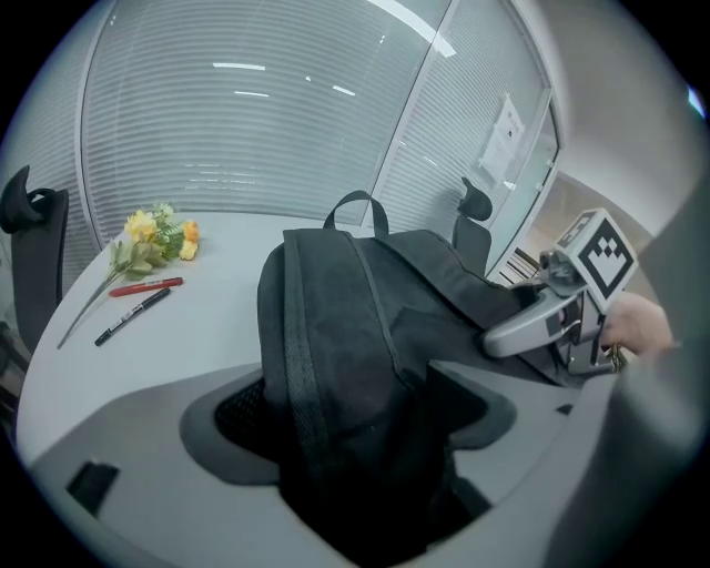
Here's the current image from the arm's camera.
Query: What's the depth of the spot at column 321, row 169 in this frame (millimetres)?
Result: 472
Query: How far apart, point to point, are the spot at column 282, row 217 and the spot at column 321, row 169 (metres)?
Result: 0.202
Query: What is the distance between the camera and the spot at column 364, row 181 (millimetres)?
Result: 552
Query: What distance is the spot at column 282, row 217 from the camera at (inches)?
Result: 19.1
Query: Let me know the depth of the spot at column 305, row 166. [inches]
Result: 17.7
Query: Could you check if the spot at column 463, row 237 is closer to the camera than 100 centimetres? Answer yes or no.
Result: Yes.
